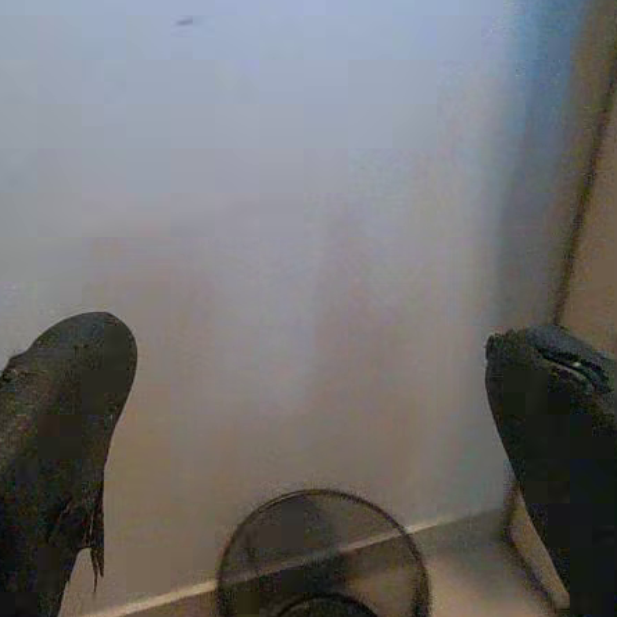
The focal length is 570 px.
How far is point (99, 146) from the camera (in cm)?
50.2
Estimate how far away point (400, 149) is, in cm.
56.1
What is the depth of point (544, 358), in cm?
8.4
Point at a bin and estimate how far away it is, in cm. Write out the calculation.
Position in the image: (325, 581)
Edge pixels: (219, 562), (423, 562)
Span in pixels = 423 - 219 = 204 px
Actual span ≈ 28.3 cm
Distance = focal length * actual span / span in pixels = 570 * 28.3 / 204 = 79.1 cm
